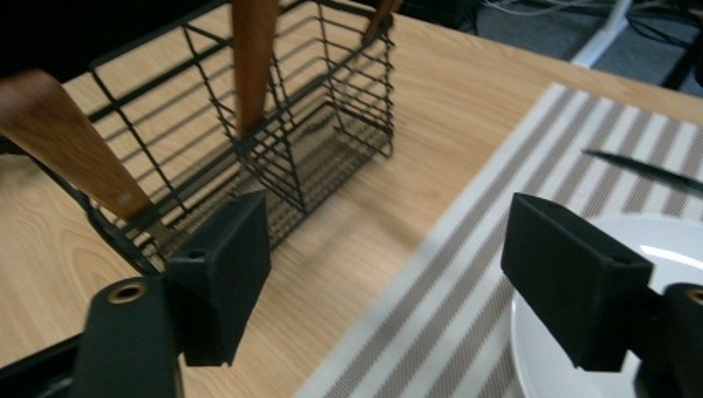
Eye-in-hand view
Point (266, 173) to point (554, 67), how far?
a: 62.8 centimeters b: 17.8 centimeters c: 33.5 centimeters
c
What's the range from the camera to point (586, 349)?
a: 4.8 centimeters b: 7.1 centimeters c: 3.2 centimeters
b
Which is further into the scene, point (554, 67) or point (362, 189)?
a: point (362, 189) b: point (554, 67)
b
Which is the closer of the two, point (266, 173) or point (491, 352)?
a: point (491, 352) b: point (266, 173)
a
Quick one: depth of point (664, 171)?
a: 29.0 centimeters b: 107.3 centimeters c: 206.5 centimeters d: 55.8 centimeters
a
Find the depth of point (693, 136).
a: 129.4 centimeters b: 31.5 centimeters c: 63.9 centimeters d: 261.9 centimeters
b
